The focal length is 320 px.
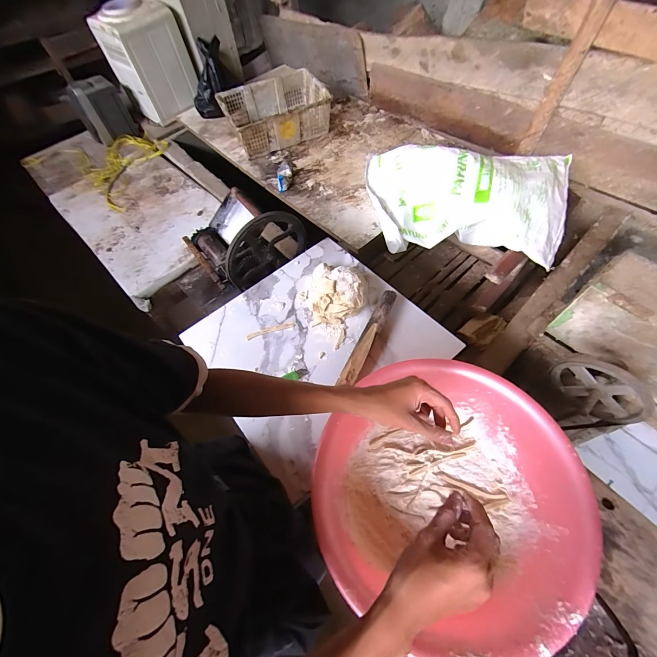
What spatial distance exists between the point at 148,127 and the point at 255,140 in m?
0.653

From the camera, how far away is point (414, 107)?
1544 millimetres

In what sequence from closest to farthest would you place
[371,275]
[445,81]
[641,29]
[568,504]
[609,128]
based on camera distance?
1. [568,504]
2. [371,275]
3. [641,29]
4. [609,128]
5. [445,81]

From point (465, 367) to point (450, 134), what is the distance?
1387 millimetres

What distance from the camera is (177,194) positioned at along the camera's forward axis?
1410mm

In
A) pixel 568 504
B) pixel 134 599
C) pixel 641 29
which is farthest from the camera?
pixel 641 29

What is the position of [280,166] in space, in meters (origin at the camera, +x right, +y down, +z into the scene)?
(-0.205, -0.692, 1.366)

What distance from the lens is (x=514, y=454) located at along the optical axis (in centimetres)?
58.4

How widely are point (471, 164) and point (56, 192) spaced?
1791mm

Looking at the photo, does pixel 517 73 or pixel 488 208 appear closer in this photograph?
pixel 488 208

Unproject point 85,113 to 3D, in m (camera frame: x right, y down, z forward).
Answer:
(-1.155, -1.023, 1.519)

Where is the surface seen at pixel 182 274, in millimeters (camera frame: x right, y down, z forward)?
(-550, -206, 1206)

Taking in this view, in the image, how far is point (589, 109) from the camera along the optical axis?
113.2 cm

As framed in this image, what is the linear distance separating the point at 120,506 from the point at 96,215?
155.8 centimetres

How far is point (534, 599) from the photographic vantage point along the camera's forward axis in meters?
0.440

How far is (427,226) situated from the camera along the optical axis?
112.5cm

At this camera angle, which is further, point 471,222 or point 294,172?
point 294,172

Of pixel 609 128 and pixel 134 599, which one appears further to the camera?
pixel 609 128

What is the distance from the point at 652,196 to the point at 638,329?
2.744ft

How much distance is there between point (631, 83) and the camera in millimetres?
1024

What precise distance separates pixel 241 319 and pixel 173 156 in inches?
46.66

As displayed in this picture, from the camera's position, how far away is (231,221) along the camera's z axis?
958mm

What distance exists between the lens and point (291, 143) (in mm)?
1450
